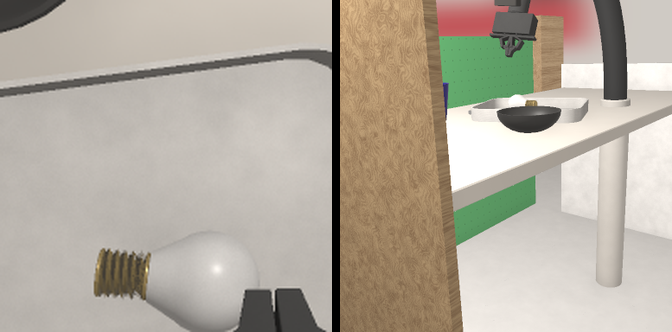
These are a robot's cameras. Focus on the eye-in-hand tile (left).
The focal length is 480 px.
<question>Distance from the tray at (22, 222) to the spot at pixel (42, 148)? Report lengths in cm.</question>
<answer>4.3 cm</answer>
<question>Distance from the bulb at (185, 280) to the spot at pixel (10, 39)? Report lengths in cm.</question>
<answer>16.4 cm</answer>
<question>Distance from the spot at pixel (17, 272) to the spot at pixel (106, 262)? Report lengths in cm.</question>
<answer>6.7 cm</answer>
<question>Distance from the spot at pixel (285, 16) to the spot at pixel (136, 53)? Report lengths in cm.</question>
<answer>8.9 cm</answer>
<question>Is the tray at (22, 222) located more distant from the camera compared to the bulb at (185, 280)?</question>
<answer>Yes</answer>
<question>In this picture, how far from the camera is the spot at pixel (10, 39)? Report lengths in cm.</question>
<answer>27.8 cm</answer>
